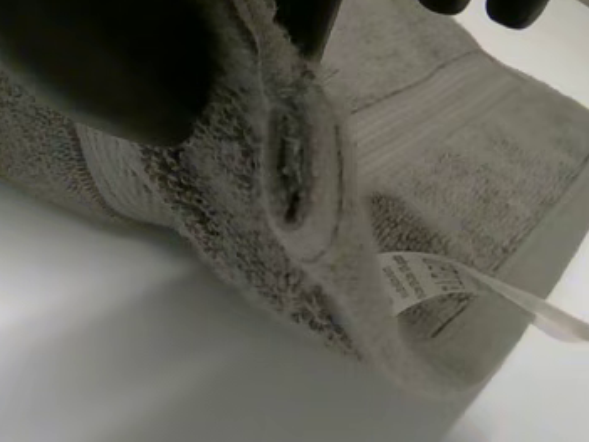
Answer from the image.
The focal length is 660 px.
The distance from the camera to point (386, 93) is 35.9 centimeters.
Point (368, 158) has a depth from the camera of 31.5 centimeters.
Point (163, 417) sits 19.4 centimeters from the camera.
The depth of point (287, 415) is 20.9 centimeters.
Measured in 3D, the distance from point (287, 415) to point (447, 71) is 25.2 centimeters.
